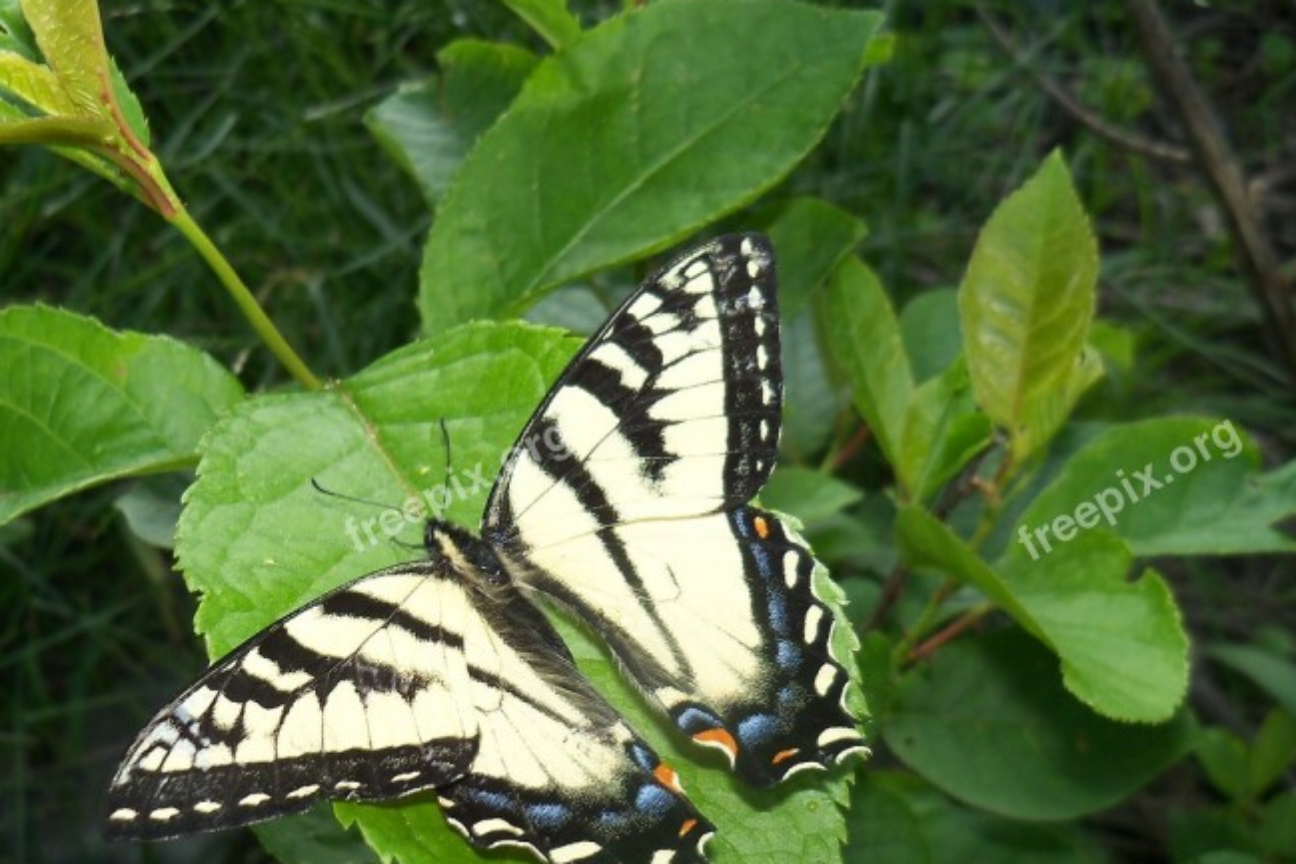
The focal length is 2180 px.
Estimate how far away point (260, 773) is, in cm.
20.0
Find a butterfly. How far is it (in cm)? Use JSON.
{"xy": [508, 671], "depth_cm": 21.2}
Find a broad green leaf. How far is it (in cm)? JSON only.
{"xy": [638, 144], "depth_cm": 22.8}
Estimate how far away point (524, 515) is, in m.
0.221
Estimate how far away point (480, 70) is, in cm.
25.4
